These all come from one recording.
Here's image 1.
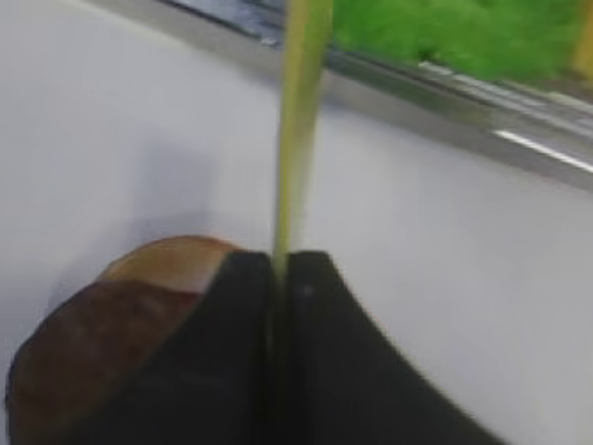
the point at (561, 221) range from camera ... 30.9 cm
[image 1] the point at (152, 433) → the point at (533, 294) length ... 25.6 cm
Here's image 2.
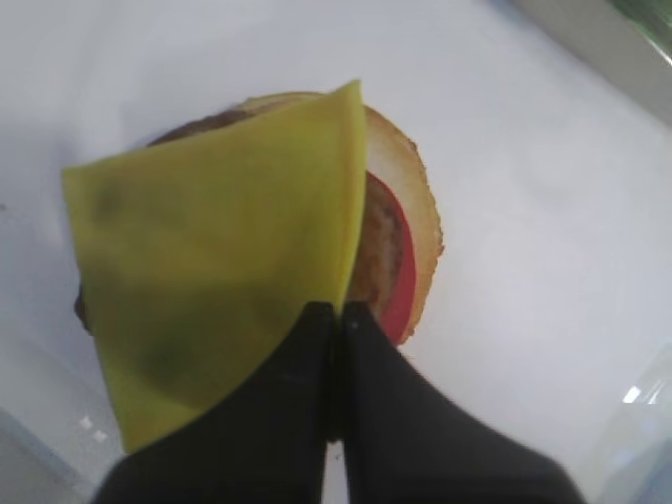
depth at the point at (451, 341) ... 18.9 cm
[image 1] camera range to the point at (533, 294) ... 31.1 cm
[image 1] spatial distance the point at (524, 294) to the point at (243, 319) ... 23.2 cm
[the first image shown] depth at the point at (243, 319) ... 9.7 cm
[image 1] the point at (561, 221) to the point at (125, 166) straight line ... 16.9 cm
